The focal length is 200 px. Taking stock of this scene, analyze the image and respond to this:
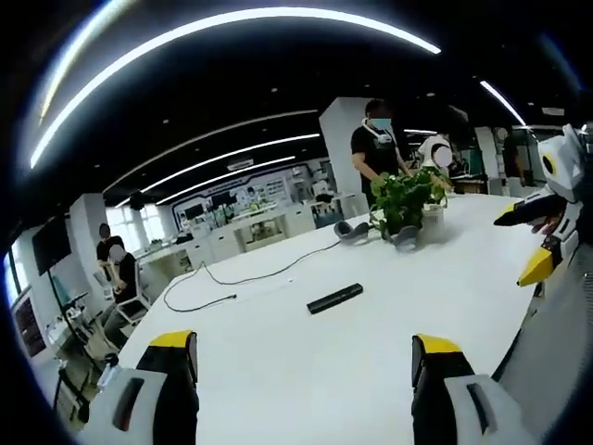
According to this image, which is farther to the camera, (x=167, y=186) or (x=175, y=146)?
(x=167, y=186)

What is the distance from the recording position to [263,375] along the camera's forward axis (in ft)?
0.935

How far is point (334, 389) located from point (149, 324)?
27.51 inches

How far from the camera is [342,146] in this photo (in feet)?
10.224

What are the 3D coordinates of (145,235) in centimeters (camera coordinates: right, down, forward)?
(-436.1, -4.8, 397.6)

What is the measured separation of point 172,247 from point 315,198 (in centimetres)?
260.9

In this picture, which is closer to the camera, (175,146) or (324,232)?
(324,232)

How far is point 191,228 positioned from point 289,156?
11.941ft

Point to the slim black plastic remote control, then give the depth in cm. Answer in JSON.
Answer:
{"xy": [334, 298], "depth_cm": 46.7}

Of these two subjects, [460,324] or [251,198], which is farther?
[251,198]

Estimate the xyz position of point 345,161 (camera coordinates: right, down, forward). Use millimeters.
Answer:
(692, -1350, 3264)

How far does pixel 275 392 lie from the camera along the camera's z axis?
0.245m

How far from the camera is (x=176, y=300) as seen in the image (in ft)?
2.238

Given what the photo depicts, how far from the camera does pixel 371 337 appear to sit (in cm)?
31.9

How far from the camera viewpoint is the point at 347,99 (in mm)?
2608

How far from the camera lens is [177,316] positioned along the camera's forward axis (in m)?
0.553

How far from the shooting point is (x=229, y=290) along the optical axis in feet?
2.260

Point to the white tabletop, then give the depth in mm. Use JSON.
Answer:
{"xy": [278, 371], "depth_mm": 293}

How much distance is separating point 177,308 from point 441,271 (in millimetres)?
909
